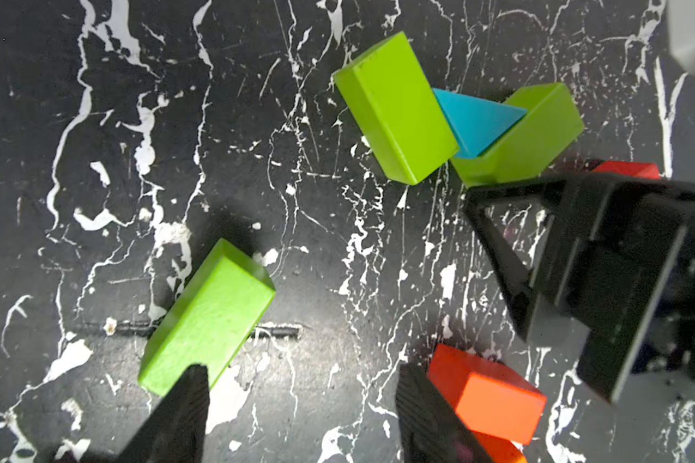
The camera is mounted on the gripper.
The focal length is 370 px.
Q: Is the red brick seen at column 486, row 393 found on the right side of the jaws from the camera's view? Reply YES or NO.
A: YES
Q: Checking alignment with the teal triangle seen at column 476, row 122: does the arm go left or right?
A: right
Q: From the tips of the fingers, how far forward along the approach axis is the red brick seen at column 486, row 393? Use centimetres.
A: 6.3
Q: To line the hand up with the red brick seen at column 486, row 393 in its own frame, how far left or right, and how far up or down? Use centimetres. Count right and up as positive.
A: 9.6, -9.5
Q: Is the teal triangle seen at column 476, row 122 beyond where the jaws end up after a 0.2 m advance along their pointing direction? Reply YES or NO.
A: NO
